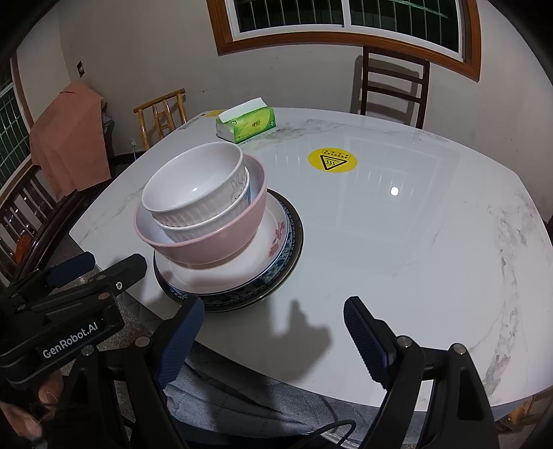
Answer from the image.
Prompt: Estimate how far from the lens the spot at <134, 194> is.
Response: 42.1 cm.

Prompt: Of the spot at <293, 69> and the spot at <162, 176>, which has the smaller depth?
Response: The spot at <162, 176>.

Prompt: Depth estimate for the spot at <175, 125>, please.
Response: 135.0 cm.

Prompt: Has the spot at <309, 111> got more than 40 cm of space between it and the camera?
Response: Yes.

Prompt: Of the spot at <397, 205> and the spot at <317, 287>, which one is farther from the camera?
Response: The spot at <397, 205>.

